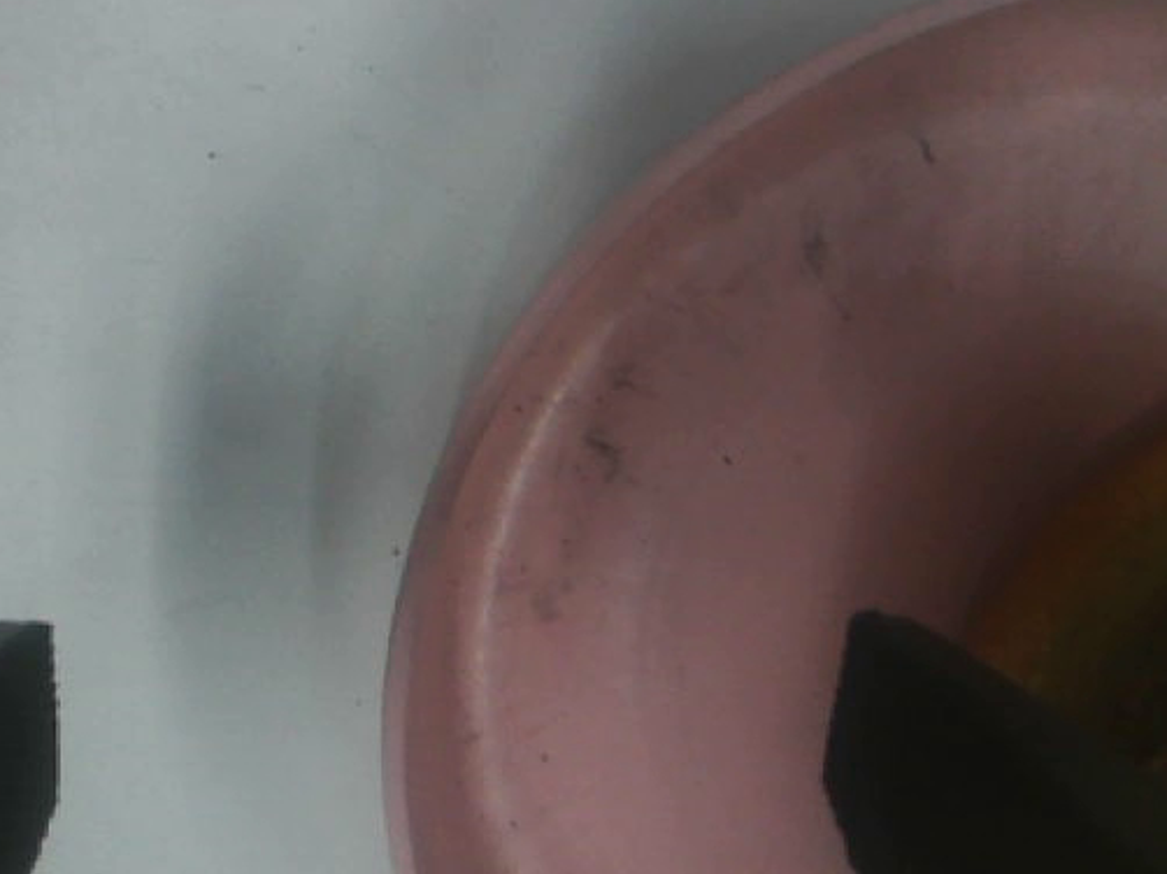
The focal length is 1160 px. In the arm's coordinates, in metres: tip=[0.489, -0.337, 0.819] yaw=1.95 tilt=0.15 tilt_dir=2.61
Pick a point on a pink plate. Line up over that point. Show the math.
Pink plate: pixel (679, 586)
Spot straight below the gripper: (392, 500)
Offset right in the image ≈ 0.042 m
Offset up in the image ≈ -0.011 m
Image right, in the arm's axes = (cos(yaw), sin(yaw)) = (cos(1.95), sin(1.95)) = (-0.370, 0.929)
Image up, in the arm's axes = (-sin(yaw), cos(yaw)) = (-0.929, -0.370)
Move = offset right × image right + offset up × image up = 0.042 × (-0.370, 0.929) + (-0.011) × (-0.929, -0.370) = (-0.005, 0.043) m
Goal = tip + move = (0.489, -0.337) + (-0.005, 0.043) = (0.484, -0.294) m
Length of the move = √((-0.005)² + 0.043²) = 0.043 m
Lined up before the move (within 0.02 m)? 0.043 ≥ 0.02, so no
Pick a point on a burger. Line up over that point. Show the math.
Burger: pixel (1107, 540)
Spot straight below the gripper: (392, 500)
Offset right in the image ≈ 0.097 m
Offset up in the image ≈ 0.001 m
Image right, in the arm's axes = (cos(yaw), sin(yaw)) = (cos(1.95), sin(1.95)) = (-0.370, 0.929)
Image up, in the arm's axes = (-sin(yaw), cos(yaw)) = (-0.929, -0.370)
Move = offset right × image right + offset up × image up = 0.097 × (-0.370, 0.929) + 0.001 × (-0.929, -0.370) = (-0.037, 0.090) m
Goal = tip + move = (0.489, -0.337) + (-0.037, 0.090) = (0.452, -0.247) m
Length of the move = √((-0.037)² + 0.090²) = 0.097 m
Lined up before the move (within 0.02 m)? 0.097 ≥ 0.02, so no
